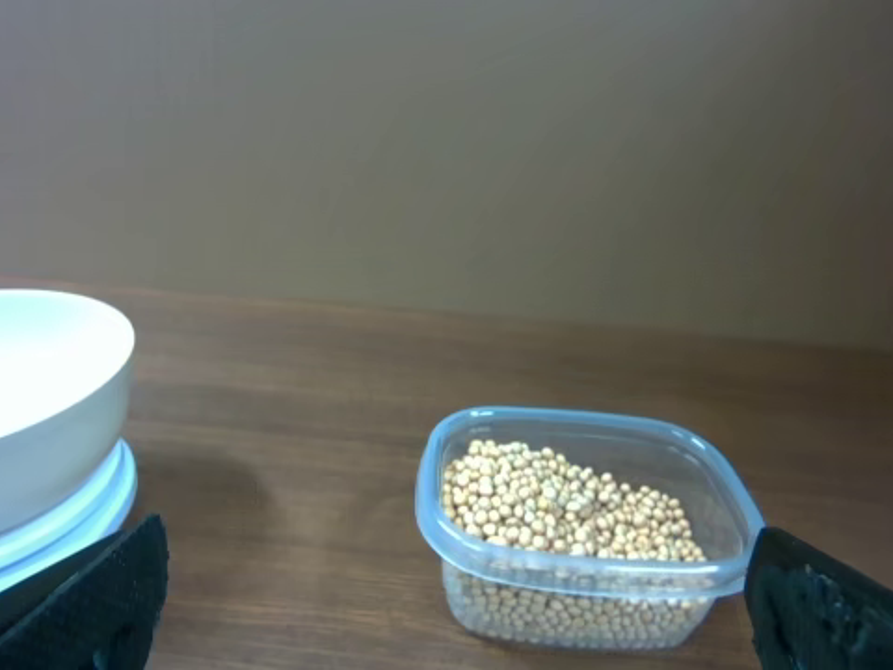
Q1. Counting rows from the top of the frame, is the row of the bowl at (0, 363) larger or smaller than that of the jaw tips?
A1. Smaller

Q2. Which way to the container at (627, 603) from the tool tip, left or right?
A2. Right

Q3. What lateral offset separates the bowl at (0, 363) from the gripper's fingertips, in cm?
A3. Left by 27.2 cm

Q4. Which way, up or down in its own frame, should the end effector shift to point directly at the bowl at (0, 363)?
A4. Down

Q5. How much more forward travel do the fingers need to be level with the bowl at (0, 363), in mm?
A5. 240 mm

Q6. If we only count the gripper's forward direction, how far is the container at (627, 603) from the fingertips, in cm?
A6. 11.6 cm

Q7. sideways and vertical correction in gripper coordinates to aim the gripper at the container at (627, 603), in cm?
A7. Right by 7.2 cm, down by 14.3 cm

